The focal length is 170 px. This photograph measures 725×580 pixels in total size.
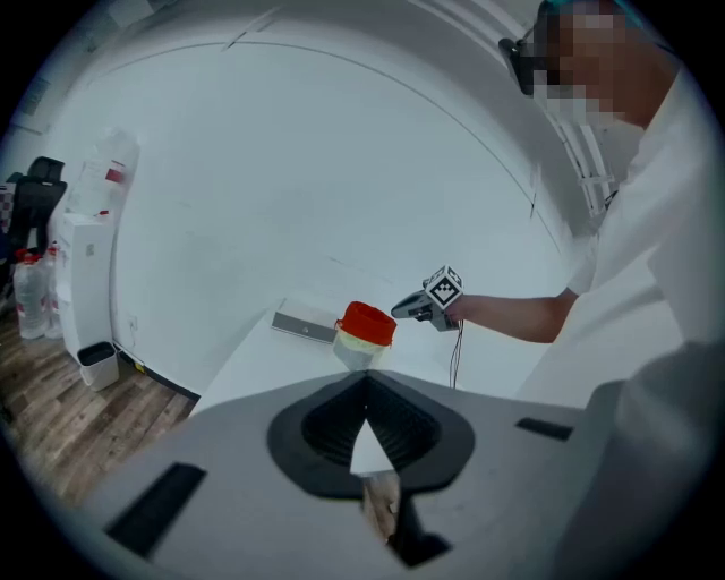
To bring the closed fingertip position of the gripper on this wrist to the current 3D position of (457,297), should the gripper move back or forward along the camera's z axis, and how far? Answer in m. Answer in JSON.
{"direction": "forward", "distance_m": 0.269}

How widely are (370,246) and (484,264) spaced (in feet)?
2.355

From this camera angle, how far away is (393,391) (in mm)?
80

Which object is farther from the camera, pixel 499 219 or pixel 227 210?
pixel 499 219

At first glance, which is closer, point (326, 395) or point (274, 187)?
point (326, 395)

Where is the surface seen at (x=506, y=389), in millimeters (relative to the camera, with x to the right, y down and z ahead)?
(1468, 1030, 1301)

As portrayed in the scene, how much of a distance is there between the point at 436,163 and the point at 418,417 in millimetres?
1024

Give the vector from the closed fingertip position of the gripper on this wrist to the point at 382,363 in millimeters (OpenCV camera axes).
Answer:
(67, 248, 551)

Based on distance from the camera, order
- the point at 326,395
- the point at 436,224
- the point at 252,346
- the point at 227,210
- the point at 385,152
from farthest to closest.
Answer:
the point at 436,224 → the point at 385,152 → the point at 227,210 → the point at 252,346 → the point at 326,395

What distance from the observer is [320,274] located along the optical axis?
716mm

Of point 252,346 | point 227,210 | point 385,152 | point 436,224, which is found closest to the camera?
point 252,346

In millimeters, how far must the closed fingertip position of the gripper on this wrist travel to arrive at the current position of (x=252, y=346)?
460

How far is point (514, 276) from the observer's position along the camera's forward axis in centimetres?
100.5

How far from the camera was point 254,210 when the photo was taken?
0.605 metres

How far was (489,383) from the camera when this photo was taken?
1.164 metres

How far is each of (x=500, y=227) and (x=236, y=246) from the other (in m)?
1.451

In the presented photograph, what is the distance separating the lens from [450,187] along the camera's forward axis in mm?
764

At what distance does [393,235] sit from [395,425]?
75.9 centimetres

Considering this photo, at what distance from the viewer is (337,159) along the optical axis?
635 mm

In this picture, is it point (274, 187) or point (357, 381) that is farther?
point (274, 187)

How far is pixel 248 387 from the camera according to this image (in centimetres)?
28.9

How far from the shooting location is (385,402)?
0.084 metres

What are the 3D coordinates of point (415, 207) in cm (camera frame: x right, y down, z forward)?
(24.3, -38.5, 74.8)

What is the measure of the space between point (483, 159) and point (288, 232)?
1198mm

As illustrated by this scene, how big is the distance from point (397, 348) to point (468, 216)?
822 mm

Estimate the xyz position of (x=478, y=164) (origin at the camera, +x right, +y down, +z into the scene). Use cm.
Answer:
(68.6, -74.5, 77.5)

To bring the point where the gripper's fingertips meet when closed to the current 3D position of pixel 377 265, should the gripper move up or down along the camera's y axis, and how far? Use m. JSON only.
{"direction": "up", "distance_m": 0.159}
